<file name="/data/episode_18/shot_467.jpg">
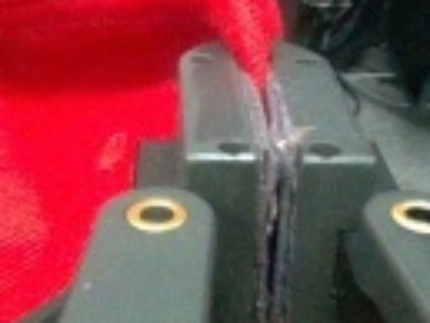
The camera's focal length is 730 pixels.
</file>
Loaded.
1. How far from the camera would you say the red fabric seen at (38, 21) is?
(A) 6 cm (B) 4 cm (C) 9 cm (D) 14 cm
(D)
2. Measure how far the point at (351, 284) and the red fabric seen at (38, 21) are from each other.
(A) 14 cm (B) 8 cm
(B)
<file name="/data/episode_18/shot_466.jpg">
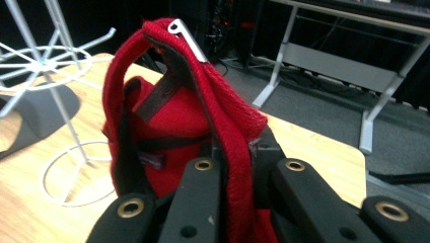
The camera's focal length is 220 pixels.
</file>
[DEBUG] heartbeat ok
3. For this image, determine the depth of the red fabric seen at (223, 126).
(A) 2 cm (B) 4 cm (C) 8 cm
(C)
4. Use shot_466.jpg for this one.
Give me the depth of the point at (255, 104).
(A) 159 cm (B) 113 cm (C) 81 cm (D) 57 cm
(A)
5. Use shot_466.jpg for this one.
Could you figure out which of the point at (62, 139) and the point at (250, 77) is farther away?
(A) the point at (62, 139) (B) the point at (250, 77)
(B)
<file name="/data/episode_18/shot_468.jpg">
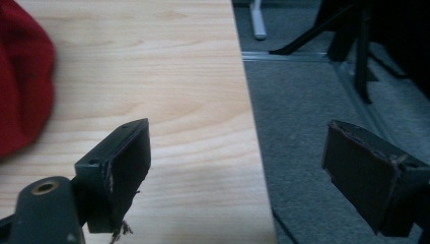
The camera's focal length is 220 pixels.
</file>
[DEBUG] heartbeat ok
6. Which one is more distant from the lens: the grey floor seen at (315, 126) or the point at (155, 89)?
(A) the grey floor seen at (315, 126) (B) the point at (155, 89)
(A)
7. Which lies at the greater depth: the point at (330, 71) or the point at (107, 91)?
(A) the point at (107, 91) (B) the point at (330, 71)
(B)
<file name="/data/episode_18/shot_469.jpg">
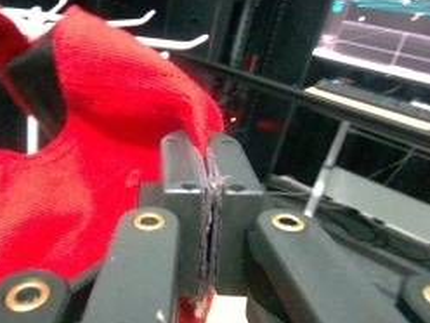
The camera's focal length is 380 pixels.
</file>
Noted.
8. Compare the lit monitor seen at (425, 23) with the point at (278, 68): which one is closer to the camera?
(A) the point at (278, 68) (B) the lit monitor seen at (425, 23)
(B)
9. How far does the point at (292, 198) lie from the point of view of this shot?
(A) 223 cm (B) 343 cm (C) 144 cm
(A)
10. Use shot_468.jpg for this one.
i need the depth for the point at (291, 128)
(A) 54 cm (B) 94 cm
(B)
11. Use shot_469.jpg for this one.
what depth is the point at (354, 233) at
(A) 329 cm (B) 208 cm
(B)
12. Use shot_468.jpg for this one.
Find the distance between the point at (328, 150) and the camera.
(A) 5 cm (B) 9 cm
(B)
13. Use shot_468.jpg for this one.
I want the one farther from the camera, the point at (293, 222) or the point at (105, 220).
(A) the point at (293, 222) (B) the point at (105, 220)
(A)
